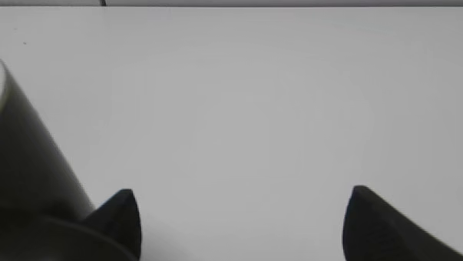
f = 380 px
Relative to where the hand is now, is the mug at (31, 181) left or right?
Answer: left
